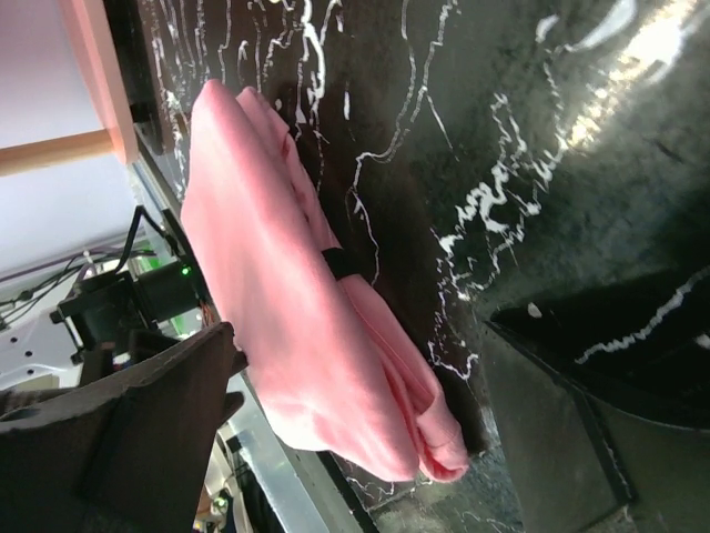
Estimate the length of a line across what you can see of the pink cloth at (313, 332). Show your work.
Physical span: about 18.0 cm
Opposite edges: (192, 129), (400, 479)
Span in the image = sqrt((400 - 192)^2 + (479 - 129)^2) = 407 px
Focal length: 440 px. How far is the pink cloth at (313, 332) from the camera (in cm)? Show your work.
Depth = focal length * physical span / span in the image = 440 * 18.0 / 407 = 19.5 cm
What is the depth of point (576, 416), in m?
0.083
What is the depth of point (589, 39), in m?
0.090
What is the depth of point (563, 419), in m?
0.089
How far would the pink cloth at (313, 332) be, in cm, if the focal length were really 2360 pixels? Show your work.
Depth = focal length * physical span / span in the image = 2360 * 18.0 / 407 = 104.4 cm
